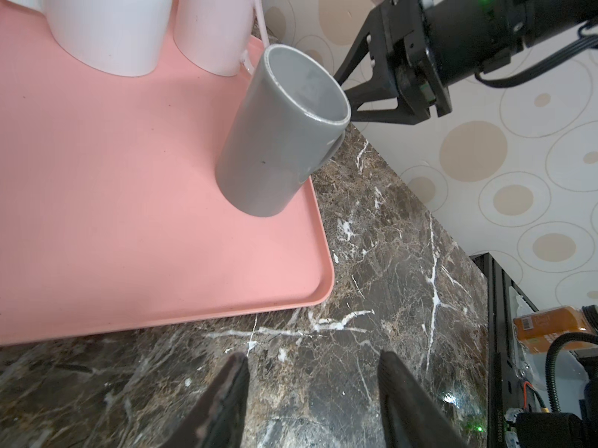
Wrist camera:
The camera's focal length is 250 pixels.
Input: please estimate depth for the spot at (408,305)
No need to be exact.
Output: Approx. 301 millimeters.
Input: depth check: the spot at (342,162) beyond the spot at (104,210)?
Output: Yes.
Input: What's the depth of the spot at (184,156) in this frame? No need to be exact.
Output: Approx. 239 millimeters.
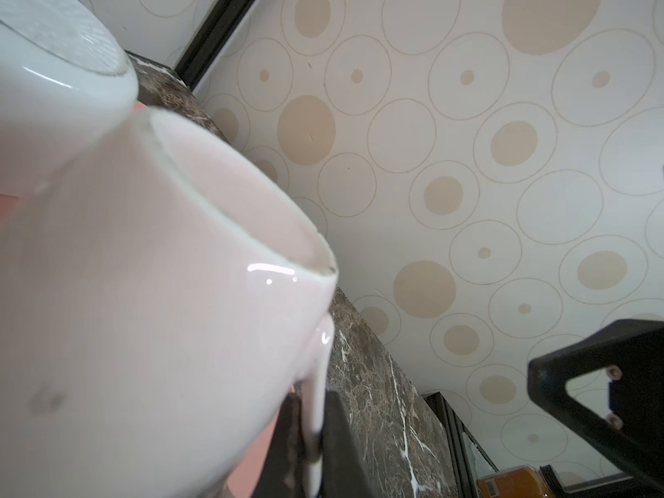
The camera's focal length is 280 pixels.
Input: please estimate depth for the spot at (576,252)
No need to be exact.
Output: Approx. 450 millimeters.
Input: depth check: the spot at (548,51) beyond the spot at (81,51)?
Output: Yes.
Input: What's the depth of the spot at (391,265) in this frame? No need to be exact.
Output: Approx. 515 millimeters.
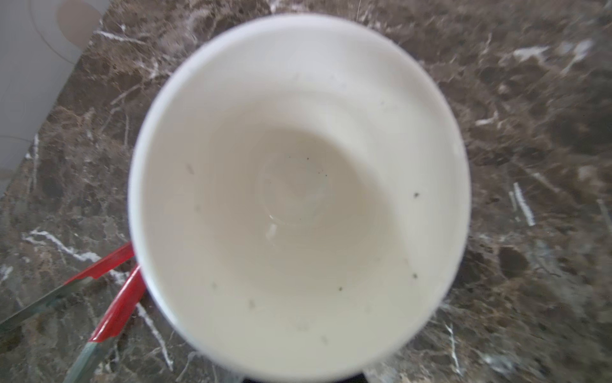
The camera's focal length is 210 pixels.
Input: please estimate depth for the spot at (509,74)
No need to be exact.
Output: Approx. 151 millimeters.
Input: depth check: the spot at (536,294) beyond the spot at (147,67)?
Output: No.
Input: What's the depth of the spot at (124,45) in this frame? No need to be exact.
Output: Approx. 255 millimeters.
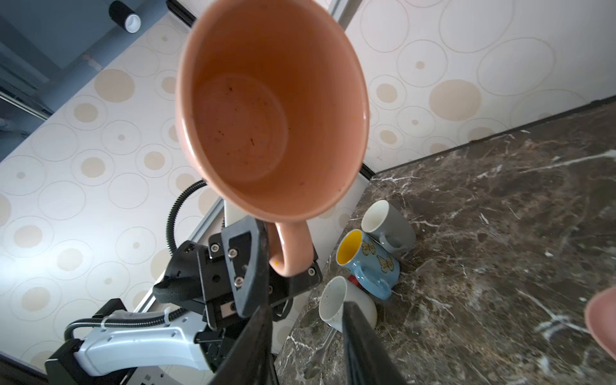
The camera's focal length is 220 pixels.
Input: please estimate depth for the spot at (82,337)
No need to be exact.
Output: Approx. 299 millimeters.
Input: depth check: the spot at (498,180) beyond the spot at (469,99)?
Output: No.
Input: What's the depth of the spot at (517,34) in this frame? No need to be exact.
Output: Approx. 350 millimeters.
